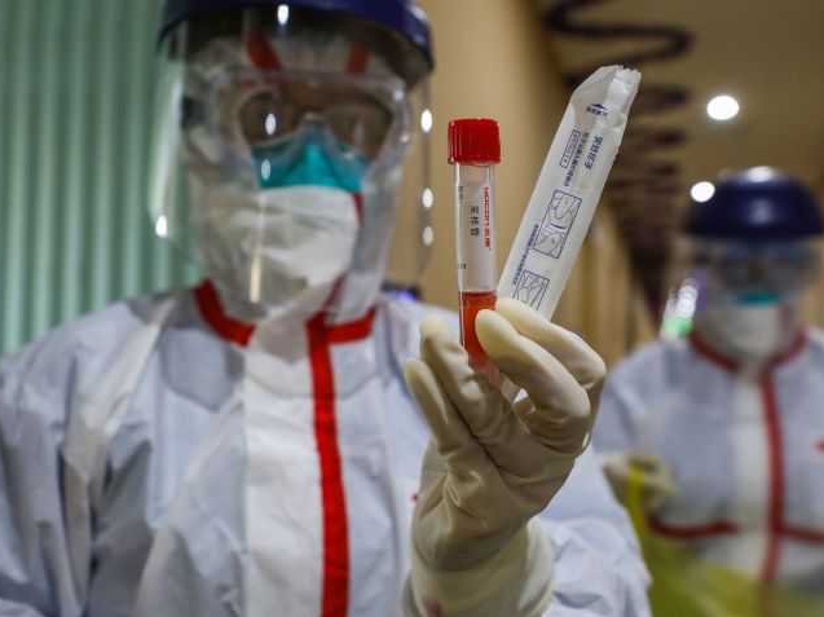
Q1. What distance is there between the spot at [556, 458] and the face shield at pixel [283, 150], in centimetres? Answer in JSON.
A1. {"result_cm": 40}

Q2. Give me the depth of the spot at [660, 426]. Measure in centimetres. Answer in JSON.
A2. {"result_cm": 193}

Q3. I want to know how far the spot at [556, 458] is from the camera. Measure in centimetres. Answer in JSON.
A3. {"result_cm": 82}

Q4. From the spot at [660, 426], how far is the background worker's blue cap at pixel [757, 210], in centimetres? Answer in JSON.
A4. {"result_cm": 36}

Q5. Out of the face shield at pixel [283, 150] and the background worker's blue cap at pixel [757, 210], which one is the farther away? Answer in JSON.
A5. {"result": "background worker's blue cap"}

